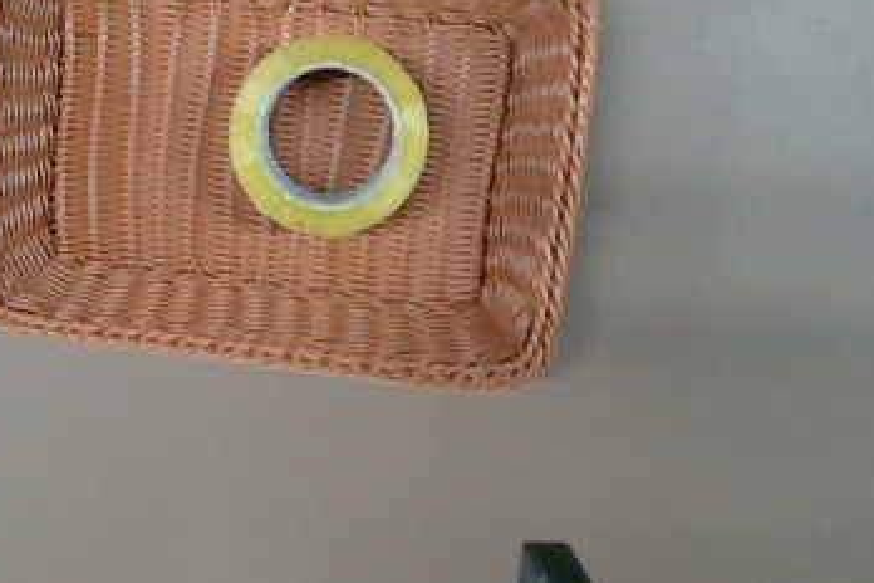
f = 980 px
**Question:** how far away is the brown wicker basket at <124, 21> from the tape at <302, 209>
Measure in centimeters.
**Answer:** 16.3 cm

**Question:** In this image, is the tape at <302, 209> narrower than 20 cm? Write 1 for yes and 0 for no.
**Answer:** 1

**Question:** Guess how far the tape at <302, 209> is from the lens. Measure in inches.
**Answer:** 21.9 in

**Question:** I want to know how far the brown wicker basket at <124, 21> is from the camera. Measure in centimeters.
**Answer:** 59.4 cm

